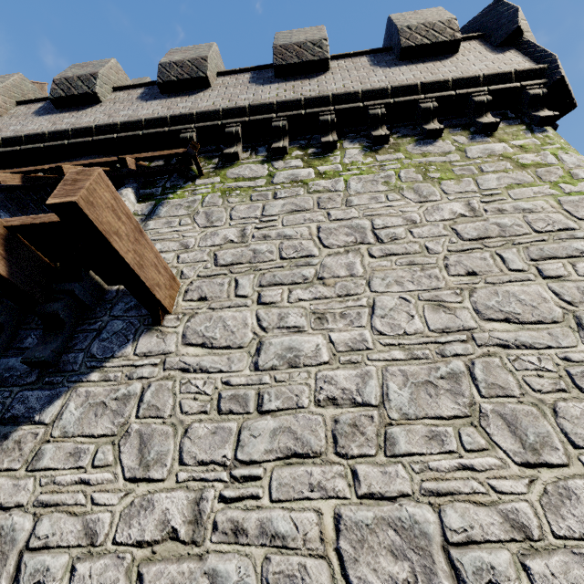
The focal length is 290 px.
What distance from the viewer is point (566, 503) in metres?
2.30

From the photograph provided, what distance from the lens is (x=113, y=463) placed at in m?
2.87

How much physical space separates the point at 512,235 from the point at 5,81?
42.6 ft

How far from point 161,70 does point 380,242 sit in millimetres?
7474

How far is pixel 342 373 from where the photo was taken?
312cm

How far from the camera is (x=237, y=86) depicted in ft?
23.9

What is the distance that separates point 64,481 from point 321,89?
7.88 m

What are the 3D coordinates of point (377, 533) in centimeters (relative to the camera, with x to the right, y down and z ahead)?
(68, 192, 232)

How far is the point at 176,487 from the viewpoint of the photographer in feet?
8.79

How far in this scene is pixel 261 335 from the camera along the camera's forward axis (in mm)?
3523

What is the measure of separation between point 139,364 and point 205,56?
25.9 ft

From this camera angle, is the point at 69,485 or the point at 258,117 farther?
the point at 258,117

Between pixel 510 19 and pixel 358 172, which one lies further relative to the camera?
pixel 510 19

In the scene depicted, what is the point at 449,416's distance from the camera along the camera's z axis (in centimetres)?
276

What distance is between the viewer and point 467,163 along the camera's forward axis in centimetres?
506

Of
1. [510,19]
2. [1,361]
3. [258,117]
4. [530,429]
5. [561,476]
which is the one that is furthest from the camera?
[510,19]

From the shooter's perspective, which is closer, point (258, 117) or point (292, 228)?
point (292, 228)

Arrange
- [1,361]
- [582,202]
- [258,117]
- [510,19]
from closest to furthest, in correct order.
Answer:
1. [1,361]
2. [582,202]
3. [258,117]
4. [510,19]

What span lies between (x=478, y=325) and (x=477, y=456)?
137 centimetres

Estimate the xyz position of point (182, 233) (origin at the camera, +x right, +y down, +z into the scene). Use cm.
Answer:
(-181, -98, 486)

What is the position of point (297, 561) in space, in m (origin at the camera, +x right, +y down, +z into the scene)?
(0.05, 2.10, 2.28)

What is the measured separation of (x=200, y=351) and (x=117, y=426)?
3.63 feet

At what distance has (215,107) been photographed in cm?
665
